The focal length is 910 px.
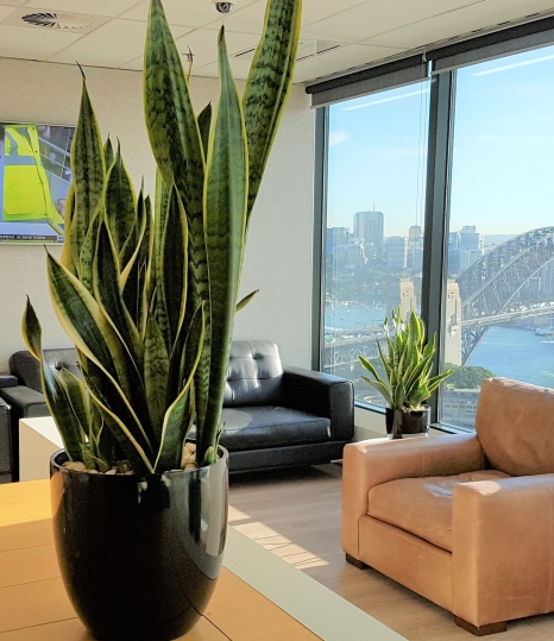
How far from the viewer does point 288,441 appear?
5348 millimetres

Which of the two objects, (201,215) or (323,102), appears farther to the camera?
(323,102)

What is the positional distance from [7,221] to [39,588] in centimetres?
464

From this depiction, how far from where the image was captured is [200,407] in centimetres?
103

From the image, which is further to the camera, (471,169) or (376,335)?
(376,335)

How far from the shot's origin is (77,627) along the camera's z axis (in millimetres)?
1040

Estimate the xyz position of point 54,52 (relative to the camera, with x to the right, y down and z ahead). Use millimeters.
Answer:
(-1300, -1561, 5258)

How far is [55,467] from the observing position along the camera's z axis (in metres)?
1.02

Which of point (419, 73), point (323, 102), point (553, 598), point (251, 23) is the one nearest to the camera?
point (553, 598)

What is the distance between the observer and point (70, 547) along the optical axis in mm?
988

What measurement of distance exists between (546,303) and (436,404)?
101 cm

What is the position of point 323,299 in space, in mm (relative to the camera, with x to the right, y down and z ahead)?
(339, -155, 6593)

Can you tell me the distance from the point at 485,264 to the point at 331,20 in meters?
1.60

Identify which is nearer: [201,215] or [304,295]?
[201,215]

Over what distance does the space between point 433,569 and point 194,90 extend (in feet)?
12.2

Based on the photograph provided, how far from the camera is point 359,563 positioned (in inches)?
154

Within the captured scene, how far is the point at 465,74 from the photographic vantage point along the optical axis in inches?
203

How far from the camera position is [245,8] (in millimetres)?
4202

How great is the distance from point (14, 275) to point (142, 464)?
4832 mm

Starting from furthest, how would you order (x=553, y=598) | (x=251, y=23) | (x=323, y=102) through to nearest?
(x=323, y=102), (x=251, y=23), (x=553, y=598)

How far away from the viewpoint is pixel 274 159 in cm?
634

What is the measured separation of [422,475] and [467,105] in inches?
89.5

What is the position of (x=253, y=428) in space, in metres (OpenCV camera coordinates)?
(-0.13, 0.62, 5.24)
